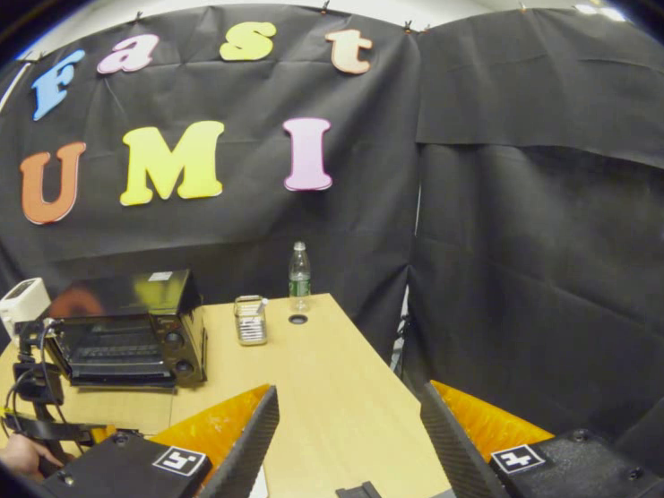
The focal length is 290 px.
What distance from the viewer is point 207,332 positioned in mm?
678

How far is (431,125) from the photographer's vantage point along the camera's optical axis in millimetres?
1013

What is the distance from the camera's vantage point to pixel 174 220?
85.0 cm

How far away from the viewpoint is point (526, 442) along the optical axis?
0.205ft

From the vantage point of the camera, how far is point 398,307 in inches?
49.40

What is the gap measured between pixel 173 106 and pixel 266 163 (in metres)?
0.427

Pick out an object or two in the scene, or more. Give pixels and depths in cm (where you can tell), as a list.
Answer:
- small metal container (250, 319): 67.7 cm
- clear bottle (299, 277)
- oven (125, 330)

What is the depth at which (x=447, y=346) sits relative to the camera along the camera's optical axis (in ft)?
3.198

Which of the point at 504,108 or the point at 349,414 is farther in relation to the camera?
the point at 504,108

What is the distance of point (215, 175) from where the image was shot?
0.875 m

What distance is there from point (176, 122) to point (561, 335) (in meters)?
1.383

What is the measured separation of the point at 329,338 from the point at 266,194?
568 mm

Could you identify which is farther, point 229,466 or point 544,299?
point 544,299

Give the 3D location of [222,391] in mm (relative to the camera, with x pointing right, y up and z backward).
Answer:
(-220, -310, -472)

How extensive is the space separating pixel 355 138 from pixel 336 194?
0.844 feet

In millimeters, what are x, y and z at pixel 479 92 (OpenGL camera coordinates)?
(497, 640, -769)

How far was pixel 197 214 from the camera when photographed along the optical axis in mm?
875

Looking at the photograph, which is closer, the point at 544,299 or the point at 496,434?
the point at 496,434
